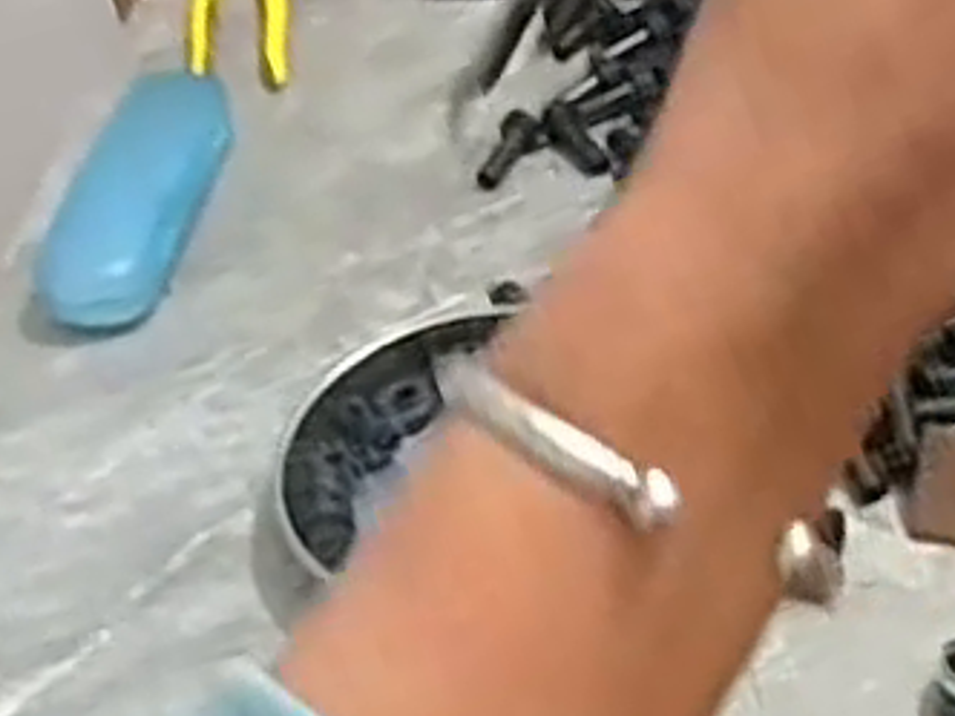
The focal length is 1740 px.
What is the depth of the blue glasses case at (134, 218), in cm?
72.3
